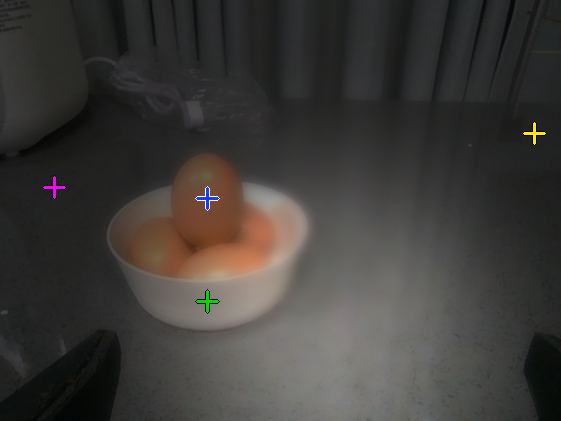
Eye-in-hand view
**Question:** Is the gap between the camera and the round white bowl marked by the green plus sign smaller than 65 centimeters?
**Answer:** Yes.

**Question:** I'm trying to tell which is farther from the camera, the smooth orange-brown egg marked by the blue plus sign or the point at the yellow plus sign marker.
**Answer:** The point at the yellow plus sign marker.

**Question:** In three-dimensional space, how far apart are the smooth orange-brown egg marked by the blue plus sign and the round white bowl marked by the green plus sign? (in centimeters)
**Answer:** 5.8 centimeters.

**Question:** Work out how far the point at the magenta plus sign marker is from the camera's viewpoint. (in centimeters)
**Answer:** 45.1 centimeters.

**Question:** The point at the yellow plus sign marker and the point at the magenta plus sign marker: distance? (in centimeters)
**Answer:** 52.9 centimeters.

